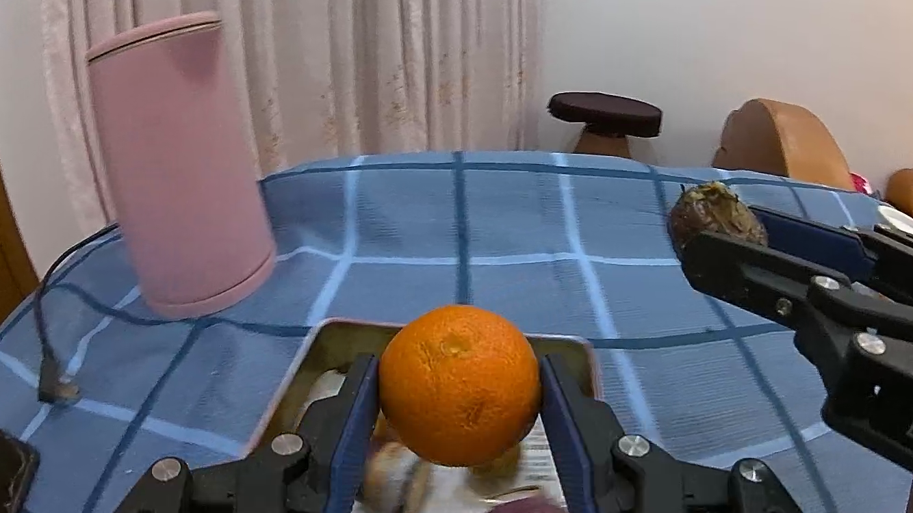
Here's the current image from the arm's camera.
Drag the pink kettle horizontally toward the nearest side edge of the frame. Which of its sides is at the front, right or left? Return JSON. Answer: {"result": "left"}
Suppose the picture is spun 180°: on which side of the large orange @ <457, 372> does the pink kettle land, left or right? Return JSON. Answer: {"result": "right"}
